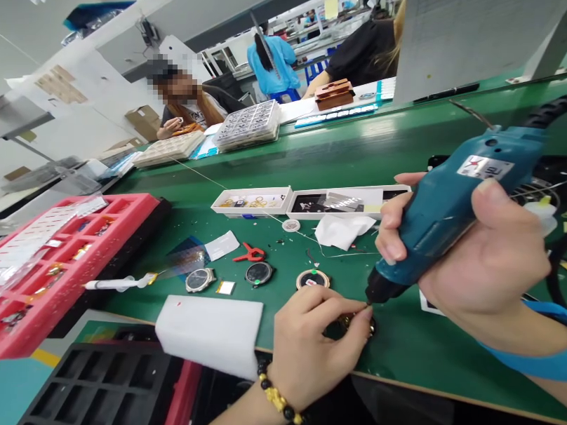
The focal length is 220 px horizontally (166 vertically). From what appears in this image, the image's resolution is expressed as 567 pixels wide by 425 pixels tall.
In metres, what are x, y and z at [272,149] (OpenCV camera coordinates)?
(-0.039, -0.296, 0.745)

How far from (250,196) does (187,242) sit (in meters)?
0.195

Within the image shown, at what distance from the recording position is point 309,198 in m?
0.454

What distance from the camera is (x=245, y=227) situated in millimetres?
453

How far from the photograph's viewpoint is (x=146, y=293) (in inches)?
16.07

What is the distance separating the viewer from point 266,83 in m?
2.118

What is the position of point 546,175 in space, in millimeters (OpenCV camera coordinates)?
(269, -52, 242)

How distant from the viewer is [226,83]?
6.902 feet

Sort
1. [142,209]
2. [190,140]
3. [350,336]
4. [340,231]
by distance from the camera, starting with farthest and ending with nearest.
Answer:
1. [190,140]
2. [142,209]
3. [340,231]
4. [350,336]

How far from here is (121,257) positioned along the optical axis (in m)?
0.438

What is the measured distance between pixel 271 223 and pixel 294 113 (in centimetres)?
67.8

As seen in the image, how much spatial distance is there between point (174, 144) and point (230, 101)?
0.487 metres

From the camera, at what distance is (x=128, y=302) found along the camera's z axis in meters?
0.408

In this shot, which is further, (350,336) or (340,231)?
(340,231)

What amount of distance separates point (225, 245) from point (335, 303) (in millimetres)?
257

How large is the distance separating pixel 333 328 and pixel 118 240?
411 mm

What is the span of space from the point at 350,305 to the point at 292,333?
0.224ft

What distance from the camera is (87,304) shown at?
0.383 metres

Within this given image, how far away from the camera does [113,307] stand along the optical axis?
408mm

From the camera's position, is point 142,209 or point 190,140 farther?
point 190,140

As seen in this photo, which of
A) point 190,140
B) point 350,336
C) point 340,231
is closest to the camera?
point 350,336

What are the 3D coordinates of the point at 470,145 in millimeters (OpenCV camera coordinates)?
(116, -56, 141)
